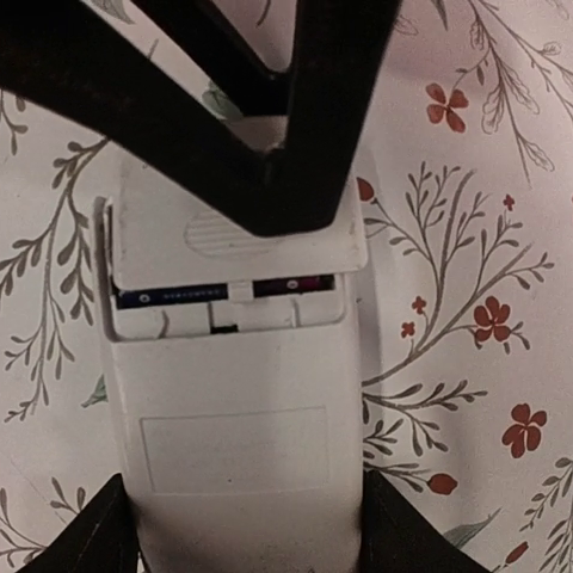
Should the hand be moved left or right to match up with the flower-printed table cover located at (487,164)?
right

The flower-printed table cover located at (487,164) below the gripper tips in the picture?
no

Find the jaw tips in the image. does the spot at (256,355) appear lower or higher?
higher

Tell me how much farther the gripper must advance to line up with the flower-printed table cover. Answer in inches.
1.3

